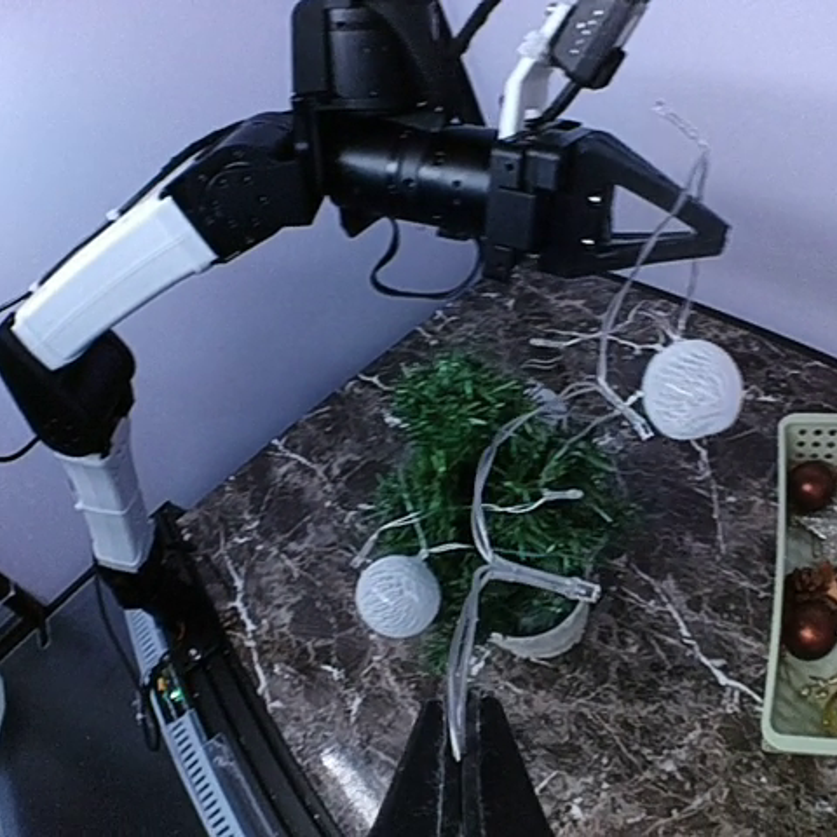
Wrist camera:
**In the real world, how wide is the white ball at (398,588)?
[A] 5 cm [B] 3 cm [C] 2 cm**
[A] 5 cm

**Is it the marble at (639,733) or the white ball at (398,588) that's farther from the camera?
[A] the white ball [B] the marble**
[B] the marble

